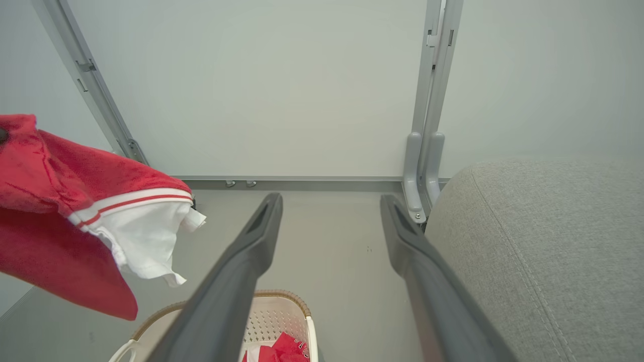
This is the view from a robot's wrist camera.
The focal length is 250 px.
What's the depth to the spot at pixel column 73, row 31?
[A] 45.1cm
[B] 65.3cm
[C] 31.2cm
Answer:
[B]
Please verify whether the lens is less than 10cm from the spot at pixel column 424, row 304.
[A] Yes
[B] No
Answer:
[A]
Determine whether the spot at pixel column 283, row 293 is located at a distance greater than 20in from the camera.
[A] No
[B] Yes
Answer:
[A]
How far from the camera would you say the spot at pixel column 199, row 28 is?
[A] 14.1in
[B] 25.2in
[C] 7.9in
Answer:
[B]
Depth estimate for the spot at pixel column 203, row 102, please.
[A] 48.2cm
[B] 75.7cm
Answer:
[B]
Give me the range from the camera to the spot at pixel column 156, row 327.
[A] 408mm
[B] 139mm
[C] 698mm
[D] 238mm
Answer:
[A]
